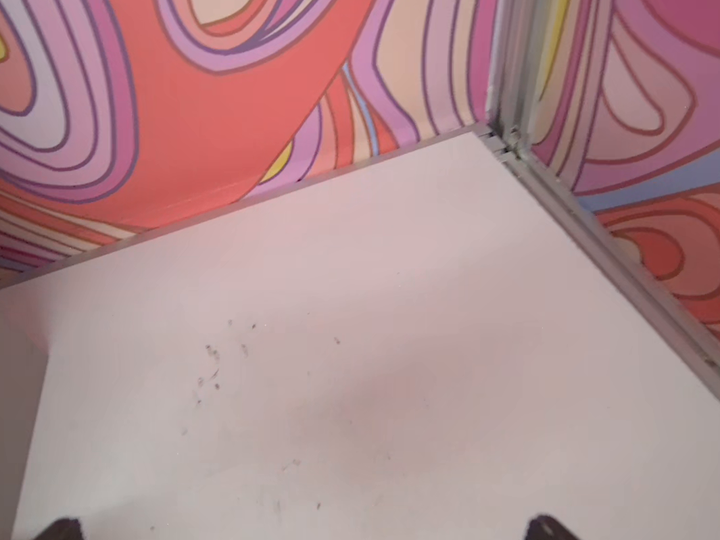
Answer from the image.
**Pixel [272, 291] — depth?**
38.6 cm

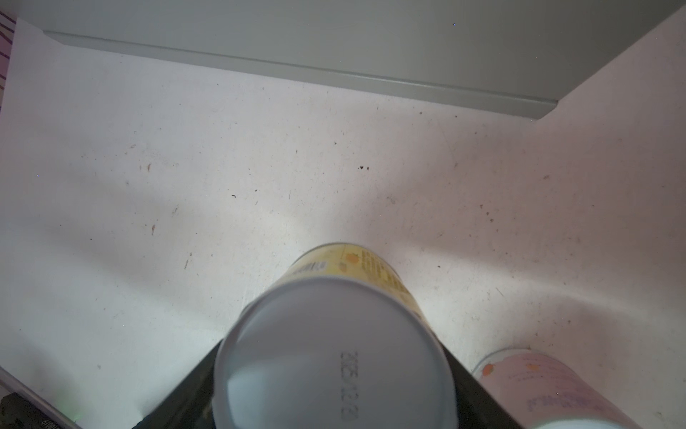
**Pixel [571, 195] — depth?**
15.9 cm

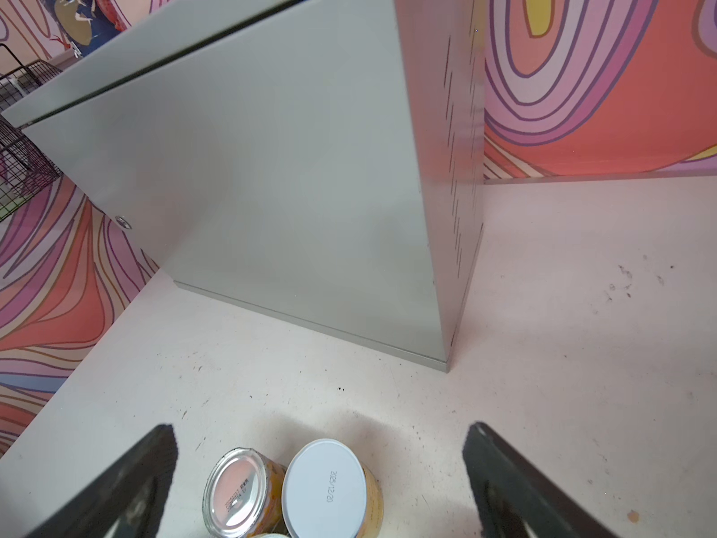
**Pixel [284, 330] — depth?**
44.3 cm

